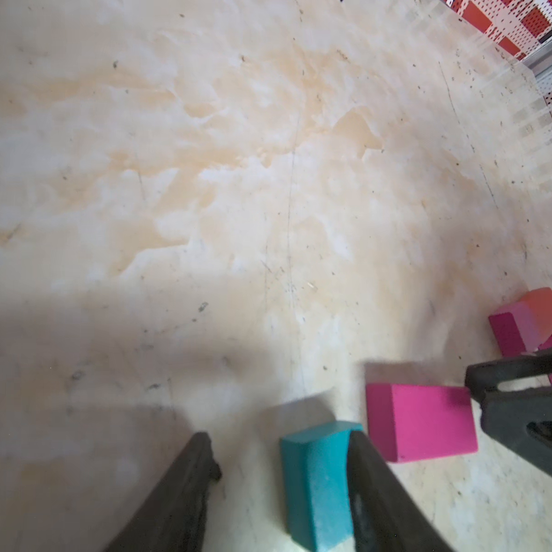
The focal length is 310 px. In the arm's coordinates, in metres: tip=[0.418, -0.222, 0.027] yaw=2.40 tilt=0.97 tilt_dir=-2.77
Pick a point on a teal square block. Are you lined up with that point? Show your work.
Teal square block: at (312, 482)
Spot straight below the gripper: (251, 442)
Offset right in the image ~ 0.015 m
Offset up in the image ~ -0.011 m
Image right, in the arm's axes = (cos(yaw), sin(yaw)) = (cos(2.40), sin(2.40)) = (-0.737, 0.675)
Image up, in the arm's axes = (-sin(yaw), cos(yaw)) = (-0.675, -0.737)
Move = offset right * image right + offset up * image up = 0.015 * (-0.737, 0.675) + (-0.011) * (-0.675, -0.737) = (-0.004, 0.018) m
New position = tip + move = (0.418, -0.222) + (-0.004, 0.018) = (0.414, -0.204) m
Length of the move = sqrt((-0.004)**2 + 0.018**2) = 0.018 m
Lined up (within 0.02 m)? 0.018 < 0.02, so yes
